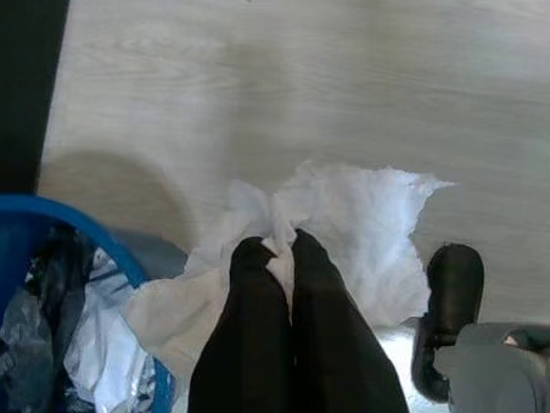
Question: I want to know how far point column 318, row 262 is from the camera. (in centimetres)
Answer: The camera is 8.9 cm from point column 318, row 262.

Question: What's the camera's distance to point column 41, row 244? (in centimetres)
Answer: I'd say 50.7 cm.

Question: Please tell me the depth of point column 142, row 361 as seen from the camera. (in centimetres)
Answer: 43.9 cm from the camera.

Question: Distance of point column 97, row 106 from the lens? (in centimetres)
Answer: Looks like 63.2 cm.

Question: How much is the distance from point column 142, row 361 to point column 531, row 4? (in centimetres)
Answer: Straight line: 58.6 cm.

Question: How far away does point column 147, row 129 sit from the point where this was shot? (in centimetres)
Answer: It's roughly 62.6 cm from the lens.

